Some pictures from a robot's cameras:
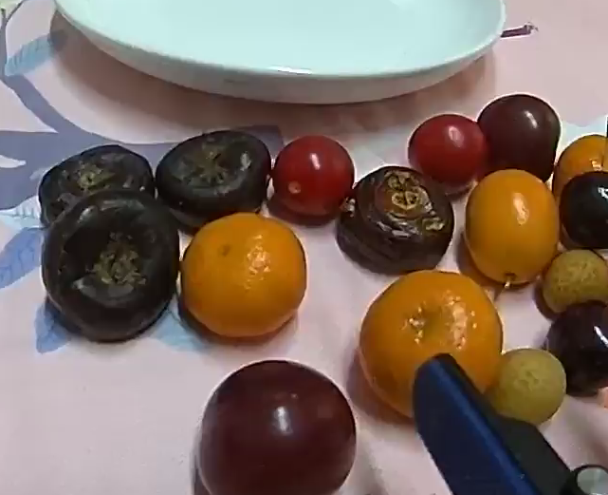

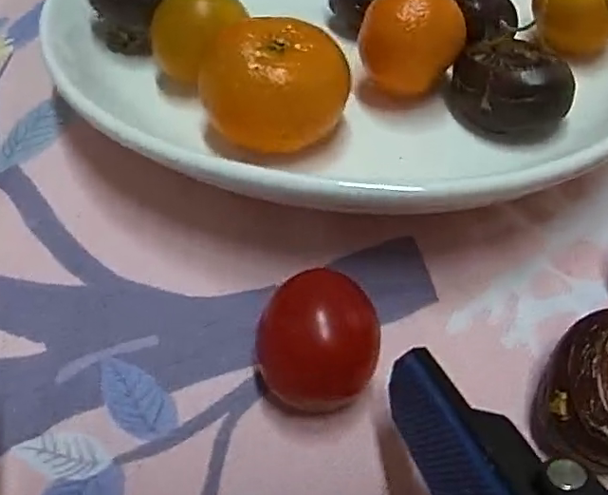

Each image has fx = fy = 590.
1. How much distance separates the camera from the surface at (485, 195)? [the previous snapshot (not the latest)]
198 mm
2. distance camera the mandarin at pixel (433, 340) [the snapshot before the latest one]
148 mm
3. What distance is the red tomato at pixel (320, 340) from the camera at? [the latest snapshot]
127 mm
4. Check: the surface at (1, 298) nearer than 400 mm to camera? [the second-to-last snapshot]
yes
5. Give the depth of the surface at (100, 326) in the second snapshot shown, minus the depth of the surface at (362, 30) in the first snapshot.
-155 mm
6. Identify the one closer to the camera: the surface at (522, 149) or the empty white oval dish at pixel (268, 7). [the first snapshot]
the surface at (522, 149)
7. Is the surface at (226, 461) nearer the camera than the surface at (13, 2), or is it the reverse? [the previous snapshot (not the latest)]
the surface at (226, 461)
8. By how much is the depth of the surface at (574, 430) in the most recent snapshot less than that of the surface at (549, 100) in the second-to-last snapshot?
173 mm
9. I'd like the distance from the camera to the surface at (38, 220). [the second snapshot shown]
179 mm
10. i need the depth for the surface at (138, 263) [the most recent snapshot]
168 mm
